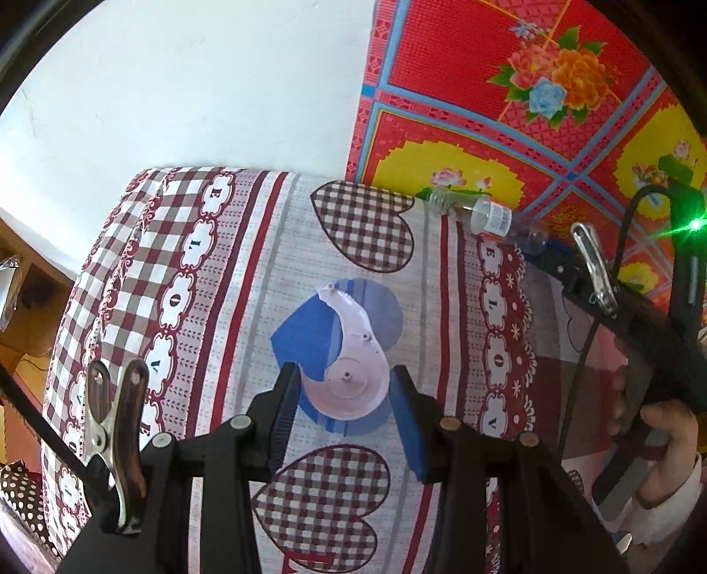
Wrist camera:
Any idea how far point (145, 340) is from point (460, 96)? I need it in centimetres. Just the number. 52.9
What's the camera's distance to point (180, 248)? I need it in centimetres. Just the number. 35.6
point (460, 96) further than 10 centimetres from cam Yes.
